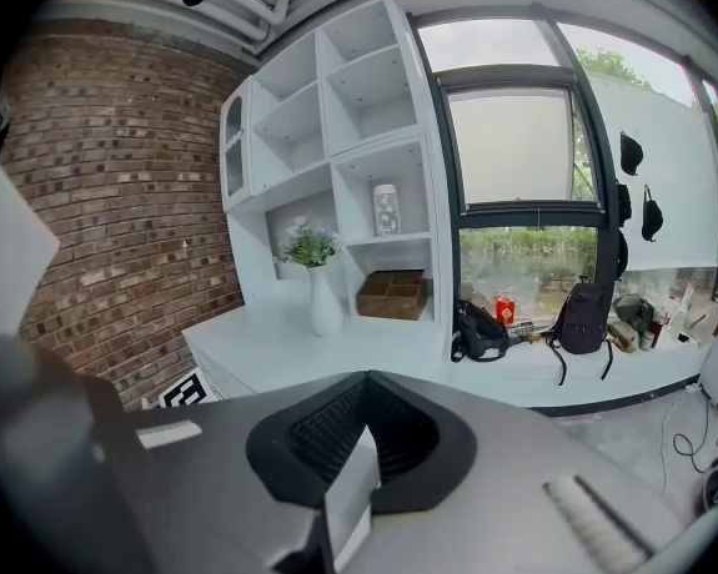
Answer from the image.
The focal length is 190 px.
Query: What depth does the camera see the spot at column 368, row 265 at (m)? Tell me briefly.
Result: In this image, the depth of the spot at column 368, row 265 is roughly 0.690 m.
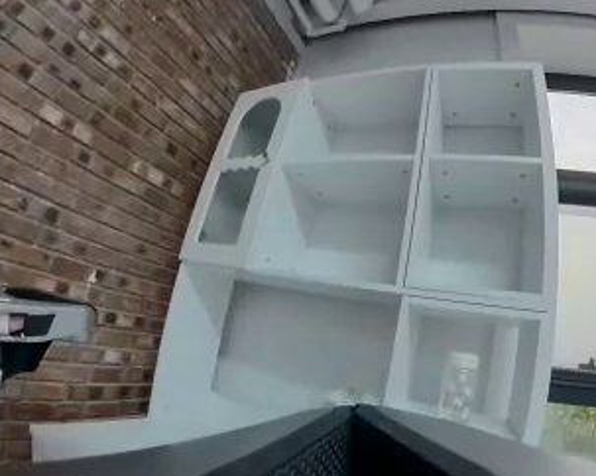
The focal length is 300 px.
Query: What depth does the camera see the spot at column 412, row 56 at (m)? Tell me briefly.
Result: In this image, the depth of the spot at column 412, row 56 is roughly 1.228 m.
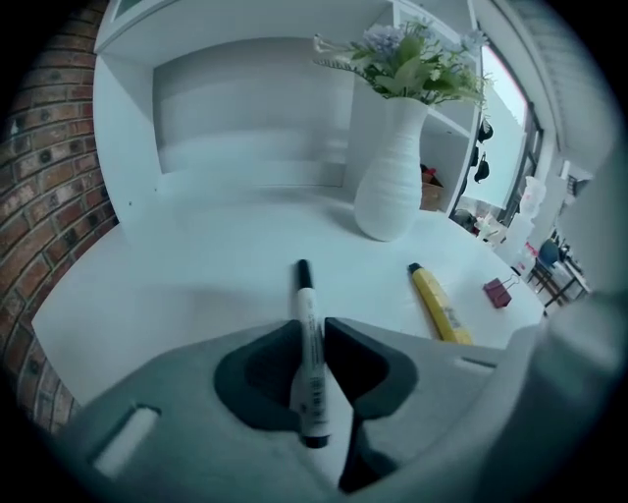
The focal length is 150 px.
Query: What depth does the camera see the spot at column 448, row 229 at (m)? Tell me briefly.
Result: In this image, the depth of the spot at column 448, row 229 is roughly 0.280 m.
